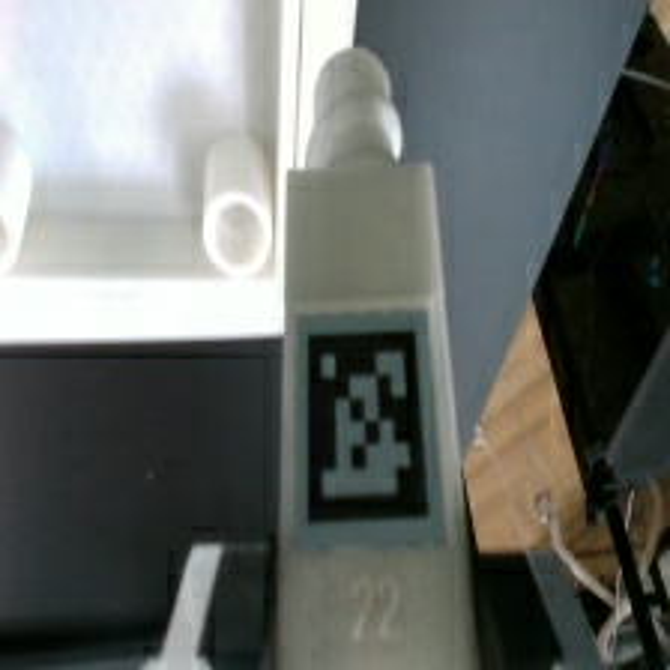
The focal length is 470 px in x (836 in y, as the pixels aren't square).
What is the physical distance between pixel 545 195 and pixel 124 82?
0.236 metres

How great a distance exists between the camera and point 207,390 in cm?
33.1

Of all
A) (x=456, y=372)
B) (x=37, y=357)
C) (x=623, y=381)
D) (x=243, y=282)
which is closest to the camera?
(x=243, y=282)

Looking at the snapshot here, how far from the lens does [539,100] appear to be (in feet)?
0.839

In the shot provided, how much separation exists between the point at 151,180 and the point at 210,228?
4.5 centimetres

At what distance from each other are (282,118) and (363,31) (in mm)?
49

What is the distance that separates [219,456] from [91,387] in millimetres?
97

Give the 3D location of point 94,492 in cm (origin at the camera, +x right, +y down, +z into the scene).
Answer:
(-19.2, 7.1, 37.1)

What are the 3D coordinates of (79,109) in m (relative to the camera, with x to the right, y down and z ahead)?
(-0.121, -0.057, 0.220)

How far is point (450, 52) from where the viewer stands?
235 mm

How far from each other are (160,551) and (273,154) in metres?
0.283

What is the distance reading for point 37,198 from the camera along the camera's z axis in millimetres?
239

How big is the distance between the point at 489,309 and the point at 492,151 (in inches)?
3.33

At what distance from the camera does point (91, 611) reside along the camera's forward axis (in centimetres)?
46.8

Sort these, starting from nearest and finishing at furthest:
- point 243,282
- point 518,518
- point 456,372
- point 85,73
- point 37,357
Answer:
1. point 85,73
2. point 243,282
3. point 37,357
4. point 456,372
5. point 518,518

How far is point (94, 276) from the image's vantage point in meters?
0.235

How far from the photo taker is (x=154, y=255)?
0.797 ft

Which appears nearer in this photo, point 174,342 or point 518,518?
point 174,342

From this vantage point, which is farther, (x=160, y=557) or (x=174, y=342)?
(x=160, y=557)

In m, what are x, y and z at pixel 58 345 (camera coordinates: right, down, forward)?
(-0.173, 0.005, 0.291)

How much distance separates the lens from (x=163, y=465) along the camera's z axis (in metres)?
0.366

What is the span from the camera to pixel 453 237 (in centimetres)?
29.6

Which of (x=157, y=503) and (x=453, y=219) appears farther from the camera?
(x=157, y=503)
